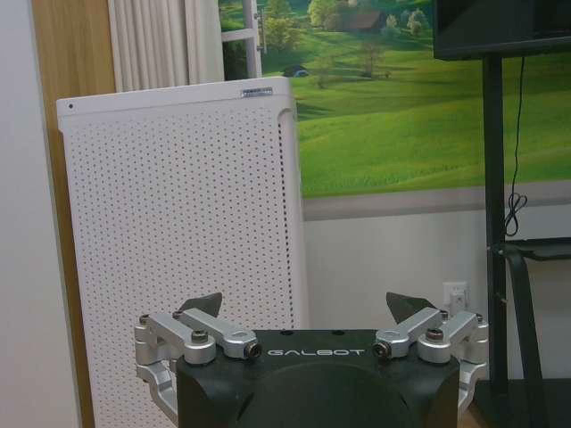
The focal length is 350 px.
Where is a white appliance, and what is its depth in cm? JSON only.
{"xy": [179, 242], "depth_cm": 83.1}
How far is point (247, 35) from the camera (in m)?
1.282
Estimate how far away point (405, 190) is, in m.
1.271
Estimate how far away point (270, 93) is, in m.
0.775
